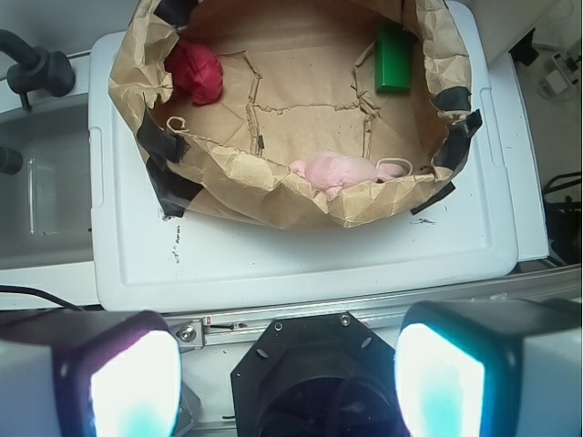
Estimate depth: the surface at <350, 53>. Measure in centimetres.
roughly 29.5 cm
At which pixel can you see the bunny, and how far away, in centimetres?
<338, 170>, 26.2 cm
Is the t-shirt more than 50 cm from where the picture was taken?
no t-shirt visible
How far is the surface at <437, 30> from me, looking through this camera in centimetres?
roughly 20.4 cm
